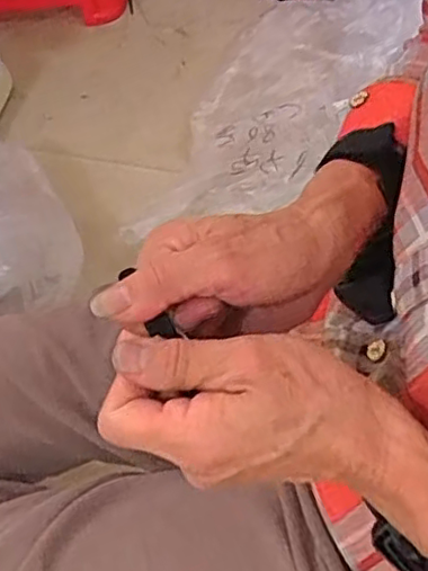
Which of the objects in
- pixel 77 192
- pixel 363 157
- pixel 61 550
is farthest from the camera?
pixel 77 192

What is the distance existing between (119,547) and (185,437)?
24.2 cm

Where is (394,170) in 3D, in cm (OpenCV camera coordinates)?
(9.6, -6.1, 36.1)

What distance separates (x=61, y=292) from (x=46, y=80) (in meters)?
0.479

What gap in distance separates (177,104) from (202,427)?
2.839 ft

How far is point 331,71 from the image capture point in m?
1.010

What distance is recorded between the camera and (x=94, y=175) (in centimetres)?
98.0

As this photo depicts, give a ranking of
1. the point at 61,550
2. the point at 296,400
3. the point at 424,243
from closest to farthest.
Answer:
the point at 296,400
the point at 424,243
the point at 61,550

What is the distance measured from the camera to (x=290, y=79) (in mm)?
1005

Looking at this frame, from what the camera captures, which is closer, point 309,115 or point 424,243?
point 424,243

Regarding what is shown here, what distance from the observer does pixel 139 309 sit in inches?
11.35

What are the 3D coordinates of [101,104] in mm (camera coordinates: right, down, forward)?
(-180, -292, 1053)

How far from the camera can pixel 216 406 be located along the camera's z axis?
0.267 m

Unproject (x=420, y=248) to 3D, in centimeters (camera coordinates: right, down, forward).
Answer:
(8.8, -1.7, 29.7)

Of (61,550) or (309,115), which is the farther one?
(309,115)

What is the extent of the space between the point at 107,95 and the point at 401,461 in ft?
2.990

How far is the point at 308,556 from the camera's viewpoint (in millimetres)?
428

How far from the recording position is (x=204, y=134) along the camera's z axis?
3.092 feet

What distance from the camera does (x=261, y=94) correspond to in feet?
3.245

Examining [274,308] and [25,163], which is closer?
[274,308]

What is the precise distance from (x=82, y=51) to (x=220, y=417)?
3.203 ft

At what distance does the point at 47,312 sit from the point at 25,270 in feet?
0.515

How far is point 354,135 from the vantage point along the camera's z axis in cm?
37.0
